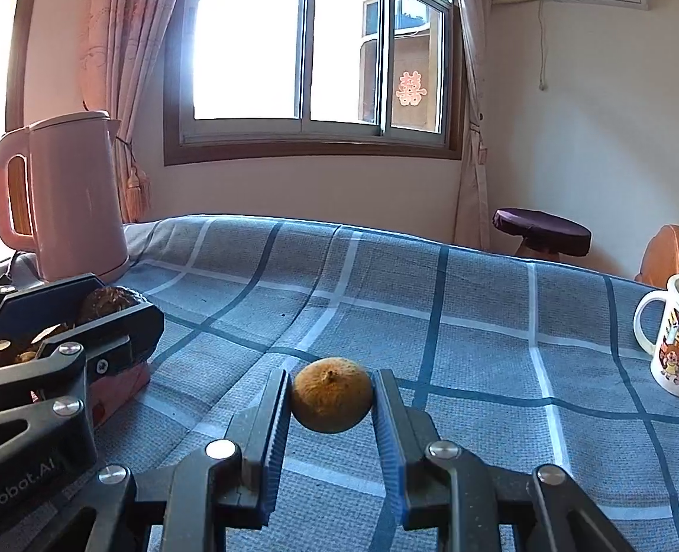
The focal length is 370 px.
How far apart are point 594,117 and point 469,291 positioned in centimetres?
227.6

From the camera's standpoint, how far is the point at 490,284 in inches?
14.36

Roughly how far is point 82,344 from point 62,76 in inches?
46.03

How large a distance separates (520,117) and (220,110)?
196.5 cm

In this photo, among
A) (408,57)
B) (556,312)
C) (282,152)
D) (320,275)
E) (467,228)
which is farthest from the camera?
(467,228)

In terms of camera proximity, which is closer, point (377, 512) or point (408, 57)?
point (377, 512)

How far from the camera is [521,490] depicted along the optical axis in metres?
0.062

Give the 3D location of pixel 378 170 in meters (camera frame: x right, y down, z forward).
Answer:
(0.199, -0.528, 1.763)

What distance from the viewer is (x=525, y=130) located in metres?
2.116

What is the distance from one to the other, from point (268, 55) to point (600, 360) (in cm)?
151.9

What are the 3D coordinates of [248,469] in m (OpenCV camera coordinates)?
(-0.020, 0.043, 0.071)

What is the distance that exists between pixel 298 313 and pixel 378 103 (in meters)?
1.701

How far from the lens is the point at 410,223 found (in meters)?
2.055

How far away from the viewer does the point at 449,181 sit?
2216 mm

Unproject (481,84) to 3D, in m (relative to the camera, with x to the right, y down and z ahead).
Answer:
(0.926, -1.241, 1.985)

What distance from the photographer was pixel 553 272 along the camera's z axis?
1.173 ft

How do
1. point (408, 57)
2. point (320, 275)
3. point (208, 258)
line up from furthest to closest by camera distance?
point (408, 57) → point (208, 258) → point (320, 275)

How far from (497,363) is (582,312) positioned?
13.2 cm

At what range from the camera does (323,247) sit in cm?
42.7

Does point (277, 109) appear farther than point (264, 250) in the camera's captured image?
Yes

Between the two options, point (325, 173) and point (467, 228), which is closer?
point (325, 173)

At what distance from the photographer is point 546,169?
208.8cm

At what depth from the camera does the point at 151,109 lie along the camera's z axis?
973 millimetres
